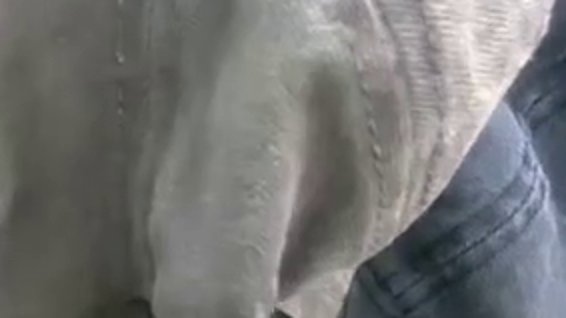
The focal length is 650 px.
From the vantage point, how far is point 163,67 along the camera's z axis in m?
0.095

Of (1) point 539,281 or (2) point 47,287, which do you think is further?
(1) point 539,281

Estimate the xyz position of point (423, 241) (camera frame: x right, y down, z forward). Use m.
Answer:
(0.037, 0.023, 0.187)

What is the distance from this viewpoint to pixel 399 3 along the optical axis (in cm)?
9.7

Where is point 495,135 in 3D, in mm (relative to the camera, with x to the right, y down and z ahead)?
(53, -6, 183)

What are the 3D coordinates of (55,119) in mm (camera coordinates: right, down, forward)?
(-35, -6, 95)

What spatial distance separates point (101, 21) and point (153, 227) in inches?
1.23

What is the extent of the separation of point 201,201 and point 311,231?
0.021m

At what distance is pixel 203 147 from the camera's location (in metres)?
0.091

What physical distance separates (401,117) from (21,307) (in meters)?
0.066

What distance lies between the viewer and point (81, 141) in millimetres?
96

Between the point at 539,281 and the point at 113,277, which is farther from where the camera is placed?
the point at 539,281

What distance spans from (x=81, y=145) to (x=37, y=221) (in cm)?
1.4

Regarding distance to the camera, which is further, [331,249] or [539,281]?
[539,281]

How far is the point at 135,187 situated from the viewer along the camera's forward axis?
9.8 centimetres

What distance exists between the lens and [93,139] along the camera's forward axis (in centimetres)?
9.7

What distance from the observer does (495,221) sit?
18.1 centimetres

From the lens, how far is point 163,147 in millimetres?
96

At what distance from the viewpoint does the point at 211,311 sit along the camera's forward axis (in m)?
0.089

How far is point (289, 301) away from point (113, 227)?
0.032 metres
